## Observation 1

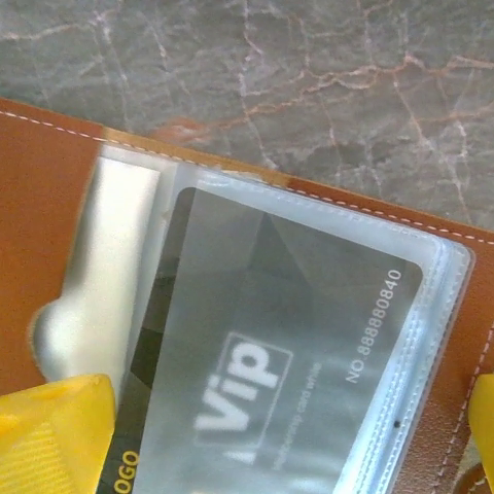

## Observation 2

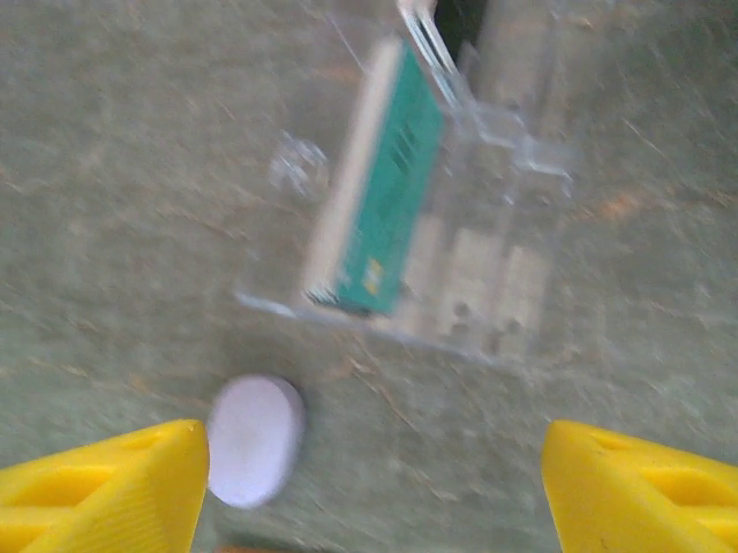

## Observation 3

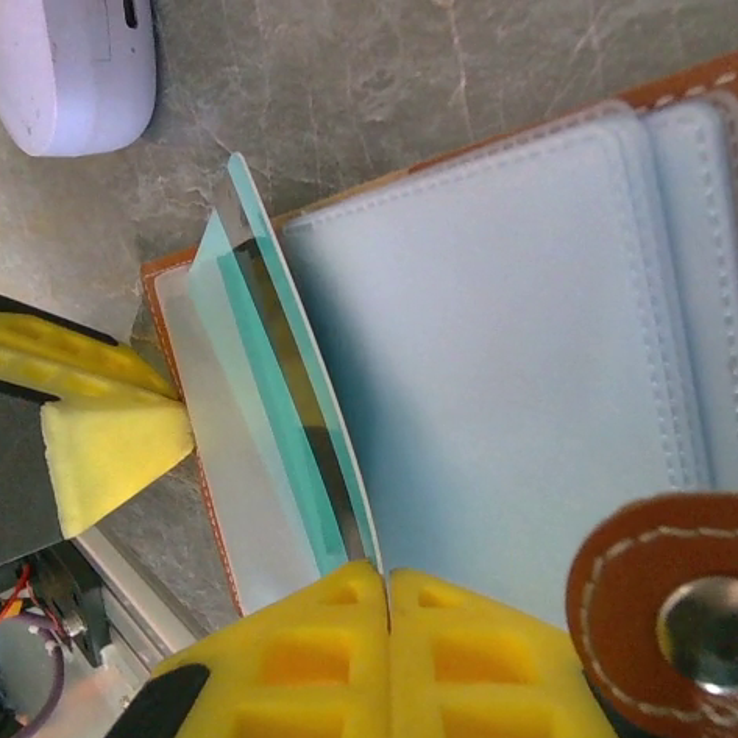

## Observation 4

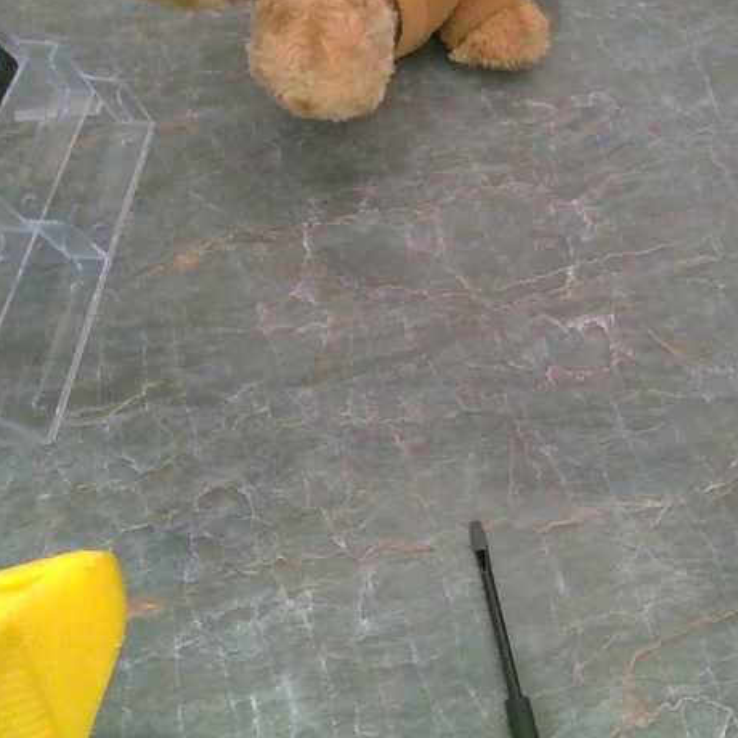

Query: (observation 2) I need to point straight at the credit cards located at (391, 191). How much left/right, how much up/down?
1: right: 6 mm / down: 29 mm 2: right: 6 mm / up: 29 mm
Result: 2
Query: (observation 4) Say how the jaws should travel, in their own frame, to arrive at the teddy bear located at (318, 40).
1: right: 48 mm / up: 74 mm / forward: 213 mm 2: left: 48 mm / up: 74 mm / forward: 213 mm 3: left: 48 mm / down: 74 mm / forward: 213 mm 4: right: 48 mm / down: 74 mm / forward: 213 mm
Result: 2
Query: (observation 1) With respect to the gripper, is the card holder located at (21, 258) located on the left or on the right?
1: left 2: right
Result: 1
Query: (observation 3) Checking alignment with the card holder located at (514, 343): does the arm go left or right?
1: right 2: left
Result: 1
